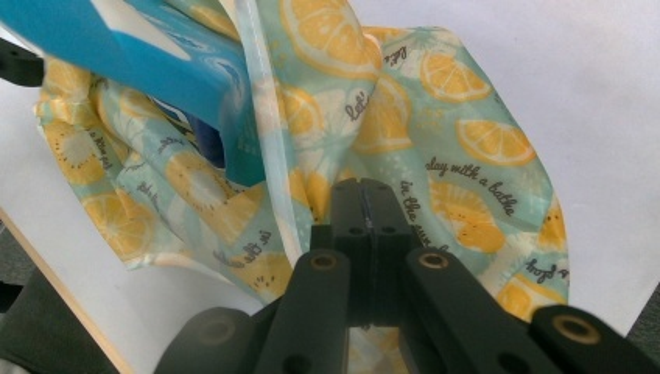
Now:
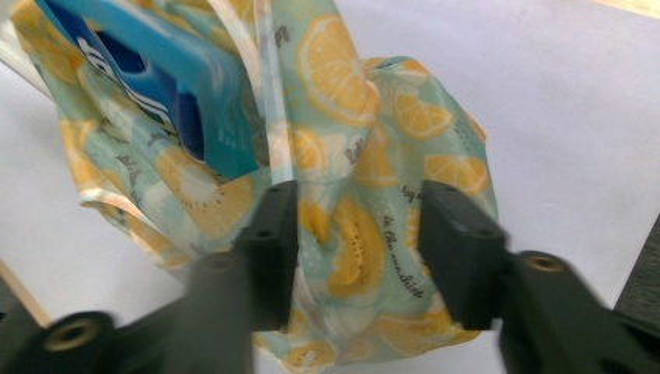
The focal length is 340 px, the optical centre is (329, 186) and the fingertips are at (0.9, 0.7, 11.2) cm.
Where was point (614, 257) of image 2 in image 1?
[642, 264]
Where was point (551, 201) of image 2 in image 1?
[580, 201]
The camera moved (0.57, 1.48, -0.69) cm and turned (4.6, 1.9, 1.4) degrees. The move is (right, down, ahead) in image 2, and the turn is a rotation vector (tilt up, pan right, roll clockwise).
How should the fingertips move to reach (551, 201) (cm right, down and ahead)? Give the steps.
In image 1: (580, 201)
Lens distortion: small
With the camera's turn undone = (580, 201) rotated by (-4.6, -1.9, -1.4) degrees = (565, 222)
Parallax in y = 222 - 201 = 21 px
Pixels from centre = 222 - 186 = 36 px
Depth = (focal length * move down - pixels from centre * move ahead) / parallax = (340 * 1.48 - 36 * (-0.69)) / 21 = (503.2 - (-24.84)) / 21 = 528.04 / 21 = 25.1 cm
Right of the camera: about 16.6 cm
Down from the camera: about 1.1 cm
Offset = (right, down, depth) - fingertips = (16.6, 1.1, 25.1) - (0.9, 0.7, 11.2) = (15.7, 0.4, 13.9) cm
Between the fingers? no
